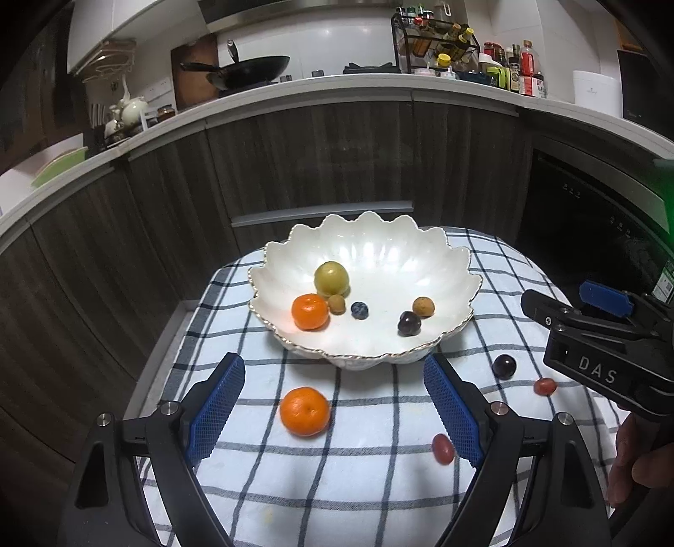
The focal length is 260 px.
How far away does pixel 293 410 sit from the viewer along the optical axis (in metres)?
0.20

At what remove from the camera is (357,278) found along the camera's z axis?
38.5cm

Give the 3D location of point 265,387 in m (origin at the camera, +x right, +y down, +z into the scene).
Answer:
(-0.074, 0.110, 0.260)

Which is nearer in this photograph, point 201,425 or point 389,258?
point 201,425

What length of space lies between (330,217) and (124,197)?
2.620 feet

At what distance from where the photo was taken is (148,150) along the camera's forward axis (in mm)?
601

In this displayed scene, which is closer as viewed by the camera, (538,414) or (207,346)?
(538,414)

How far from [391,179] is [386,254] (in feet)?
1.30

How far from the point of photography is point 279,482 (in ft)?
0.58

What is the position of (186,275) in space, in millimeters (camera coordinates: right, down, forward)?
(-600, -44, 937)

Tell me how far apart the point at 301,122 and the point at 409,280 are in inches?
20.71

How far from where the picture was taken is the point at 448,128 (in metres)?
0.58

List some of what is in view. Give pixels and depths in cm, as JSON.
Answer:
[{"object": "white scalloped bowl", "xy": [366, 269], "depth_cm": 40.0}, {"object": "blue-and-white checked cloth", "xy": [379, 463], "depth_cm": 18.7}]

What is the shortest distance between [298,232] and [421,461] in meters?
0.35

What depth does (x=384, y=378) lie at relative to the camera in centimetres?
25.9

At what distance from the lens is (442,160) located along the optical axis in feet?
2.10

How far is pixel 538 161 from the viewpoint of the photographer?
52.5 cm

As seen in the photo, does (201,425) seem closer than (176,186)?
Yes
